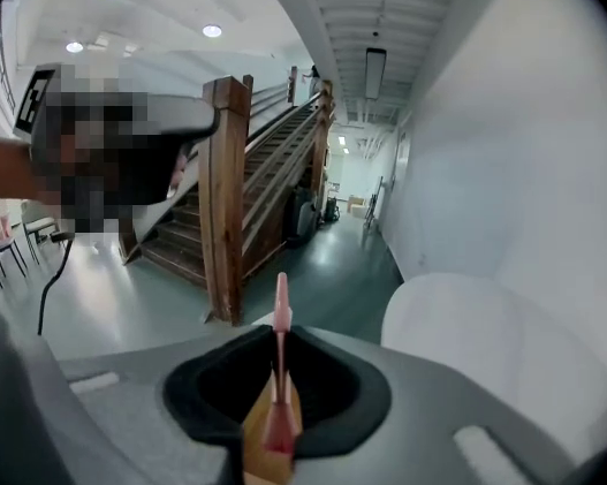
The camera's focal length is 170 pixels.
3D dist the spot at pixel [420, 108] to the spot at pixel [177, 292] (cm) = 335.6
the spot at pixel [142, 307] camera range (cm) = 90.8
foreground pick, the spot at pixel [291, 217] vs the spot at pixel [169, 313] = spot at pixel [169, 313]
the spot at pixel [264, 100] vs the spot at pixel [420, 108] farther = spot at pixel [264, 100]
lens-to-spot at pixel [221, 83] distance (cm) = 51.9
